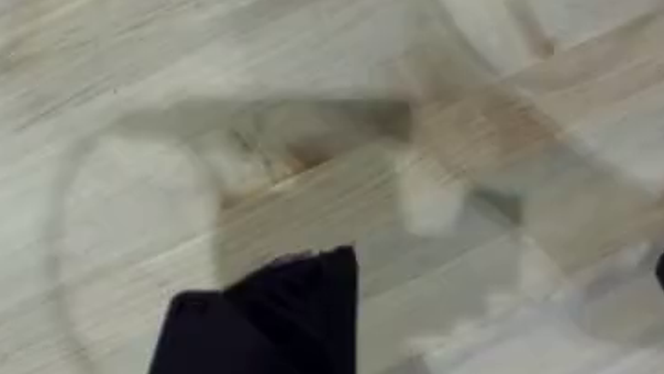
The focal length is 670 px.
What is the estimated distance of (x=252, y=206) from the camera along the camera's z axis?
41.4 cm

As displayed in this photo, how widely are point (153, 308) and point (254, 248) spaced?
7.1cm

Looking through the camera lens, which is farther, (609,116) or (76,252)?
(609,116)

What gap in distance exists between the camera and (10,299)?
1.309 feet

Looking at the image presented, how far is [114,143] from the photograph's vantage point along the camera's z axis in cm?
40.5

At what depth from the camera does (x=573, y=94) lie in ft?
1.434

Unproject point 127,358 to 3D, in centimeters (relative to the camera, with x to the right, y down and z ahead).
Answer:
(-12.4, 10.4, 40.7)

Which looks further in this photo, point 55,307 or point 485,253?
point 485,253

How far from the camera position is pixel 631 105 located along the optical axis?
1.450 ft

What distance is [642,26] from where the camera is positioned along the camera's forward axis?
1.451 ft

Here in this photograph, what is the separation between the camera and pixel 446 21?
0.427 meters

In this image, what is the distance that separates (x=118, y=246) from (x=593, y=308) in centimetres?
31.0

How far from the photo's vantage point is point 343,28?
1.377 ft

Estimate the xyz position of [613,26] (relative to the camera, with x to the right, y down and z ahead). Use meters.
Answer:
(0.186, -0.106, 0.440)

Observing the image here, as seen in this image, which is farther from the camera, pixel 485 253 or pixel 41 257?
pixel 485 253

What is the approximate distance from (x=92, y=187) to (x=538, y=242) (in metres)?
0.283

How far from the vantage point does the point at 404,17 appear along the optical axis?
1.391ft

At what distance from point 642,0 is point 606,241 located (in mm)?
162

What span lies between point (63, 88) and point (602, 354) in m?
0.383

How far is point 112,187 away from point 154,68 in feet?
0.248

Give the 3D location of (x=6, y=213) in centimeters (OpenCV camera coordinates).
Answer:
(-19.0, 1.6, 39.9)
